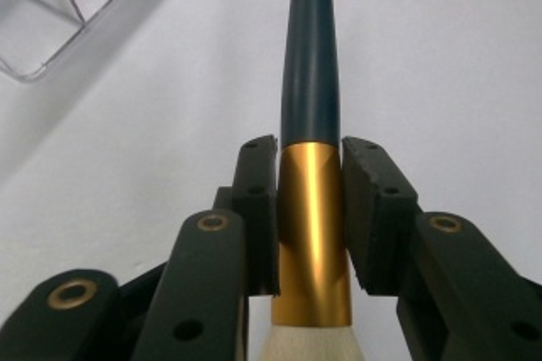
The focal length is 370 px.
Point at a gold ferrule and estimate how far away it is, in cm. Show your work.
Pixel: (310, 304)
Endpoints: (311, 143), (311, 326)
Size in the image = 326 - 143 = 183 px
Real size ≈ 4.3 cm
Distance from the camera = focal length · real size / size in the image = 370 · 4.3 / 183 = 8.7 cm
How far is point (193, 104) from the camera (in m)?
0.188
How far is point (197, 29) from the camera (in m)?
0.203
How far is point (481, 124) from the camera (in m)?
0.207
